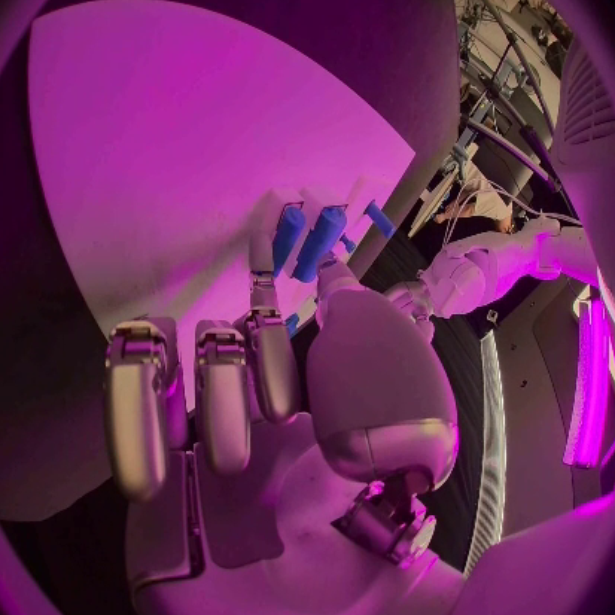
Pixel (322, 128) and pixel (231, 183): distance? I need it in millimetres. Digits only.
65
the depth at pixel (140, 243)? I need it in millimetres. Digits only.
71
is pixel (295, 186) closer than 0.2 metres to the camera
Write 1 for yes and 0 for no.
1
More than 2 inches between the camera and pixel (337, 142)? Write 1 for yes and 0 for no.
1
